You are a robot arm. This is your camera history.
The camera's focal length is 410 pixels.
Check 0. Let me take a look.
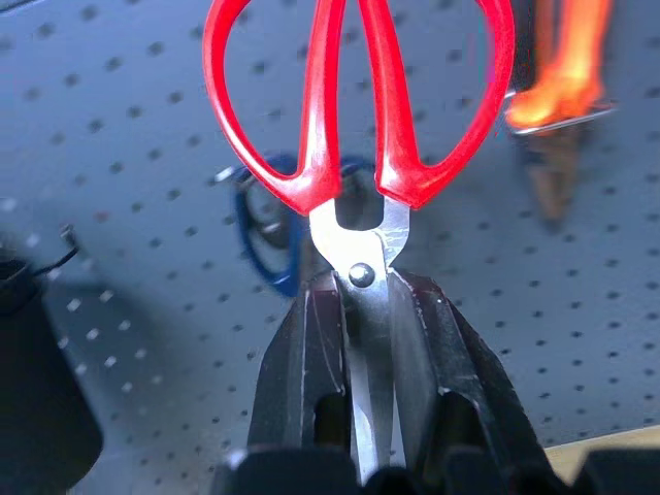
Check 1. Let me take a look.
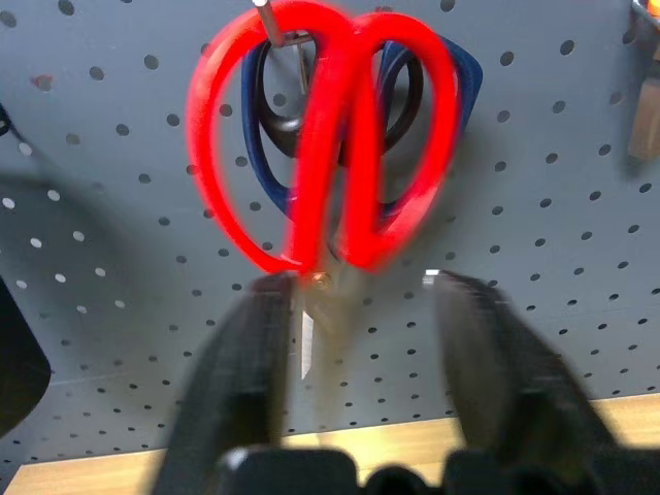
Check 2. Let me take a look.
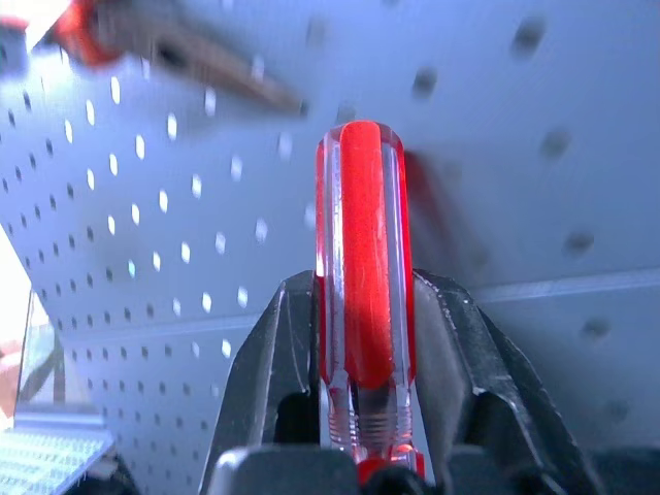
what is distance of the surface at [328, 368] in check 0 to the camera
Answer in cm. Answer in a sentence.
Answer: The surface at [328, 368] in check 0 appears at a camera distance of 6.7 cm.
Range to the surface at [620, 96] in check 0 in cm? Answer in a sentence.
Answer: Relative to the camera, the surface at [620, 96] in check 0 sits at a depth of 19.9 cm.
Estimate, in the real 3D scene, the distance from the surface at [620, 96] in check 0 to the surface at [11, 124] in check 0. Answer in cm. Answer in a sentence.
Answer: Taking depth into account, the surface at [620, 96] in check 0 and the surface at [11, 124] in check 0 are 32.1 cm apart.
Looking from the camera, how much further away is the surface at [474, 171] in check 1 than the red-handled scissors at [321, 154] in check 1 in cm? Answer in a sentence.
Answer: Subtracting the depth of the red-handled scissors at [321, 154] in check 1 from that of the surface at [474, 171] in check 1 gives 8.2 cm.
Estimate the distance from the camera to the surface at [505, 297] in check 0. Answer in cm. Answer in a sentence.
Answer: The picture puts the surface at [505, 297] in check 0 at a depth of 25.5 cm.
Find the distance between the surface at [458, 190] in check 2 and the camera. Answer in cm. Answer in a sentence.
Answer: The range from the camera to the surface at [458, 190] in check 2 is 11.3 cm.
